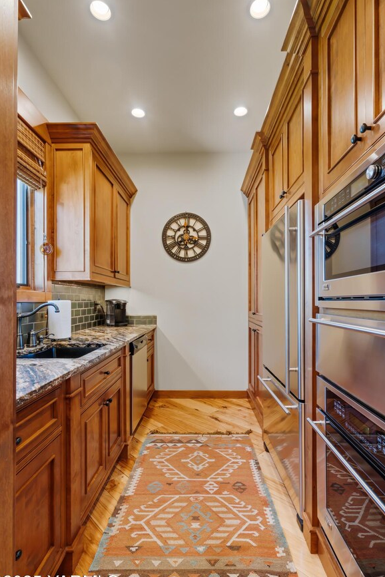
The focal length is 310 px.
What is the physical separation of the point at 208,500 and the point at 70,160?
2547 mm

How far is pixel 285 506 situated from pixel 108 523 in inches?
39.0

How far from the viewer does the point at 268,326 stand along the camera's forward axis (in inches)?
86.5

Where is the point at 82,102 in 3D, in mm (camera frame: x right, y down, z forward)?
(-982, -1664, 2773)

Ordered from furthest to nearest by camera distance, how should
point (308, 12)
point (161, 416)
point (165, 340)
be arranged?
1. point (165, 340)
2. point (161, 416)
3. point (308, 12)

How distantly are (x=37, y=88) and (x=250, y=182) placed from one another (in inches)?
78.8

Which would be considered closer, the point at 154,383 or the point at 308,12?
the point at 308,12

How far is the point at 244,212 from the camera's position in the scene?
3643 millimetres

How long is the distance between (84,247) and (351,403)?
2.08 metres

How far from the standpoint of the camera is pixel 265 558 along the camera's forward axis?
1.37 meters

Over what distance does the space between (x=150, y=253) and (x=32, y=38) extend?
213 centimetres

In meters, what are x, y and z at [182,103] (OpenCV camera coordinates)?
(-0.08, -1.65, 2.75)

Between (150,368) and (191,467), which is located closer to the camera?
(191,467)

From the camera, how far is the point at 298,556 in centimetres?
138

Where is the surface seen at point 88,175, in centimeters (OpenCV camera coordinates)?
(-81, -88, 241)

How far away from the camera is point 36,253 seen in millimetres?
2265

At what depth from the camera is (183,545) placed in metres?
1.45

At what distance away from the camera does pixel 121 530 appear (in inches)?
61.3

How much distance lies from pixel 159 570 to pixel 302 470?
778 millimetres

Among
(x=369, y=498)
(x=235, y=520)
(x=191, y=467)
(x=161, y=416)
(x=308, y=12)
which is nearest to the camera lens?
(x=369, y=498)

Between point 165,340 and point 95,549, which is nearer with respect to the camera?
point 95,549

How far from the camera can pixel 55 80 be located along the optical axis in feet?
8.21

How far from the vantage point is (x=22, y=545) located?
0.97 metres
